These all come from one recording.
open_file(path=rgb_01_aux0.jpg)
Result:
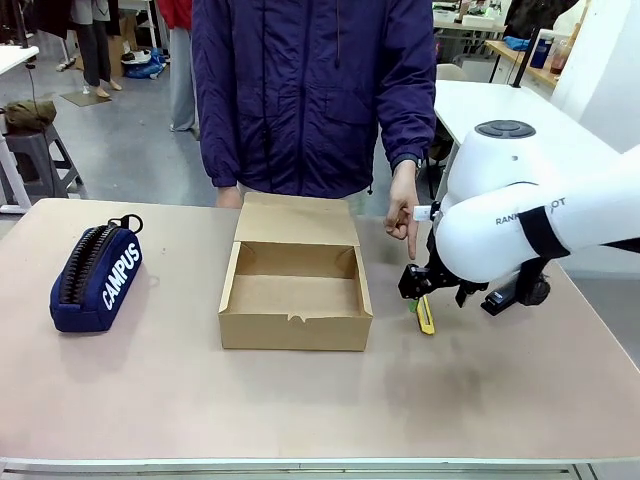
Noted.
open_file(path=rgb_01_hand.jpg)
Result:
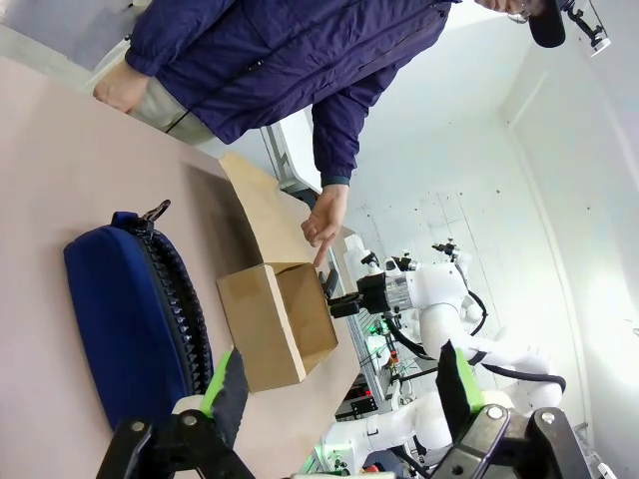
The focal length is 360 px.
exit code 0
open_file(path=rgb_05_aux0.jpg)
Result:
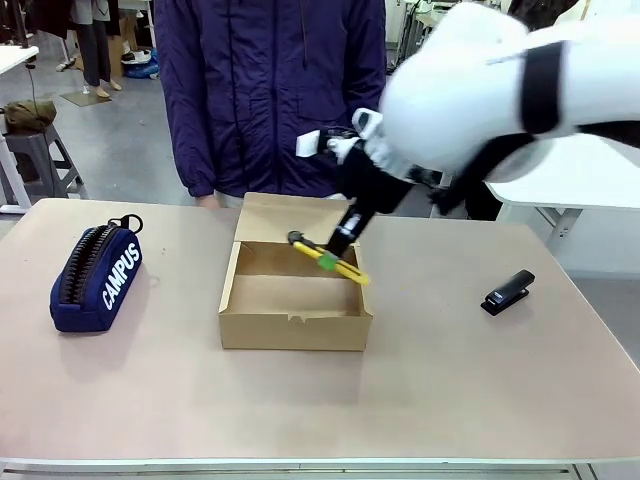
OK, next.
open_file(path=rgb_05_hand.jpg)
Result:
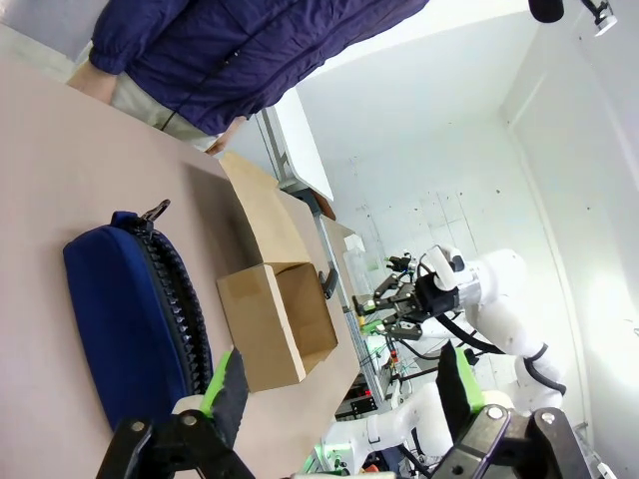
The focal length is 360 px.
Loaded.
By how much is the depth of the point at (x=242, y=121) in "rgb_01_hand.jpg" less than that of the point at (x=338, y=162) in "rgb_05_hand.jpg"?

286.1 centimeters

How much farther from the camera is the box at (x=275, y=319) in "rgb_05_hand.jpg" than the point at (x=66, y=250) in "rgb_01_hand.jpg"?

22.5 centimeters

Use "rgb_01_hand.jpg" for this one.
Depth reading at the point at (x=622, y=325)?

210.7 centimeters

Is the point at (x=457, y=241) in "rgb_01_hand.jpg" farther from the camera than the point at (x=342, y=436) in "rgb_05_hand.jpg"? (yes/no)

Yes

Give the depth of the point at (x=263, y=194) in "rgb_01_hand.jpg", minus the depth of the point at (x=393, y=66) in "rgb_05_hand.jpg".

-144.3 centimeters

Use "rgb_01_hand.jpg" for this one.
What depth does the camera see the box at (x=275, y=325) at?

50.7 centimeters

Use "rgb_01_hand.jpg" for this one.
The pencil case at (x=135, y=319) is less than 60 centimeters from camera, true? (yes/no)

Yes

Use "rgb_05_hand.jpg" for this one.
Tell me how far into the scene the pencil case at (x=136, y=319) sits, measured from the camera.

27.2 centimeters

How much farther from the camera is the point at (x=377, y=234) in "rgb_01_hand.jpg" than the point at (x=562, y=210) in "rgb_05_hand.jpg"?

85.2 centimeters

